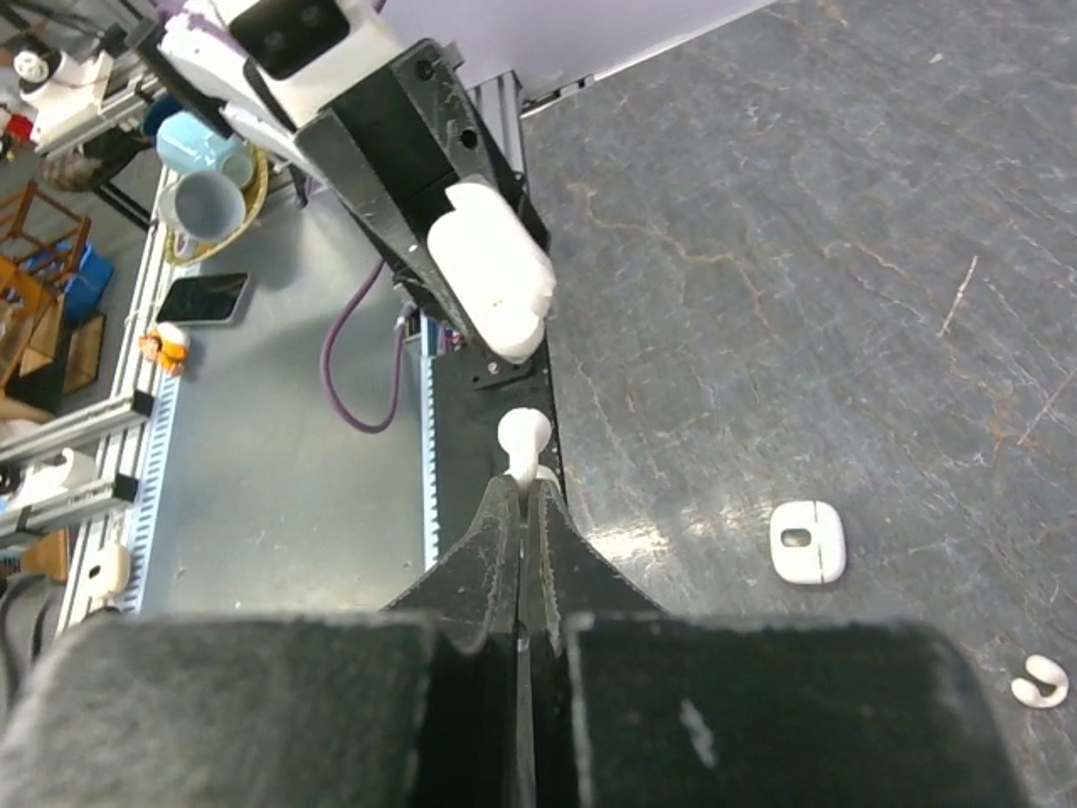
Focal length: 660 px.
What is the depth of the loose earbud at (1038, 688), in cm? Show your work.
True size ≈ 2.8 cm
Edge pixels: (1026, 706), (1056, 664)
Size in pixels = √((1056 − 1026)² + (706 − 664)²) = 52 px
Depth = focal length × true size / size in pixels = 660 × 2.8 / 52 = 35.5 cm
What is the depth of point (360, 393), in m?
0.66
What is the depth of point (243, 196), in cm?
83.6
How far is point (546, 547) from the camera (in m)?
0.10
